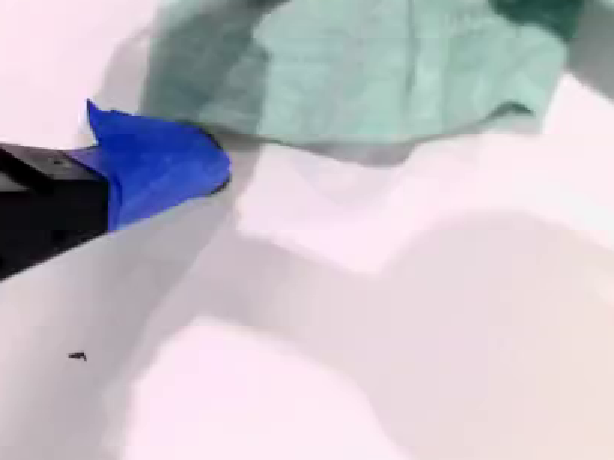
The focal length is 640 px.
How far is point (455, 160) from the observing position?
0.414 feet

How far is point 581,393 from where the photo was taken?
109 mm

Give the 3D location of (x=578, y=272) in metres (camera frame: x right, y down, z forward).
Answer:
(0.044, 0.007, 0.111)

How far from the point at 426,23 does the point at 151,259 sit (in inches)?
3.62

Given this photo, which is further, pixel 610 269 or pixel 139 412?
pixel 139 412

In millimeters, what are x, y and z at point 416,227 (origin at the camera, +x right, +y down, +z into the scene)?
(21, -1, 127)

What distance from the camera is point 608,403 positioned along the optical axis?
0.350 ft

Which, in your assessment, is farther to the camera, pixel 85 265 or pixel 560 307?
pixel 85 265

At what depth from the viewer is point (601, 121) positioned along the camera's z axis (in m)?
0.112

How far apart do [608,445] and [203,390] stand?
82 mm

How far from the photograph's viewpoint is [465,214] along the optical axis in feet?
0.401

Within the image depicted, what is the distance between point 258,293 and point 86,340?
57 mm

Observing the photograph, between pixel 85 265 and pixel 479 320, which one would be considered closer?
pixel 479 320

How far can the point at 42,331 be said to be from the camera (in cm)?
18.3

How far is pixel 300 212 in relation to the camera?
0.471 feet

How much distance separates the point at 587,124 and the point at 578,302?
33 millimetres

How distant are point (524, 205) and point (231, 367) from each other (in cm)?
7.4

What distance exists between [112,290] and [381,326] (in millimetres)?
79

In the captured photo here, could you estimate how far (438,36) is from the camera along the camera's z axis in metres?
0.127

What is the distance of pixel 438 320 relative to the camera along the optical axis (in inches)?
4.80

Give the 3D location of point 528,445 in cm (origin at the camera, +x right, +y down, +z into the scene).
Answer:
(3.5, 3.7, 11.2)
